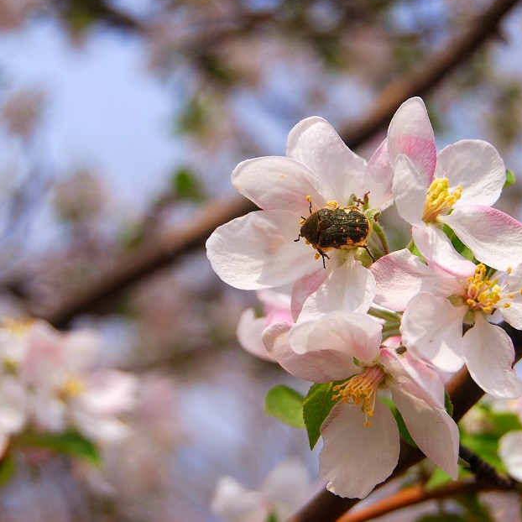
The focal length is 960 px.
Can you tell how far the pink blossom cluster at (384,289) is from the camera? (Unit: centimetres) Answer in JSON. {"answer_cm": 17.5}
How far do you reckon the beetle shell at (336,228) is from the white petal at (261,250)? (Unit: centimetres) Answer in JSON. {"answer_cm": 1.9}
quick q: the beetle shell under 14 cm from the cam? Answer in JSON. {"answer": false}
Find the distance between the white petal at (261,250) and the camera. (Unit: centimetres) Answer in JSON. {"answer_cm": 18.8}
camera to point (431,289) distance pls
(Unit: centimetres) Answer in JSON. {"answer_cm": 17.6}
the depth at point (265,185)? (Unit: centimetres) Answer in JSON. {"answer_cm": 18.5}
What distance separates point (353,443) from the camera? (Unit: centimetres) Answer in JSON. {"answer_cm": 18.5}
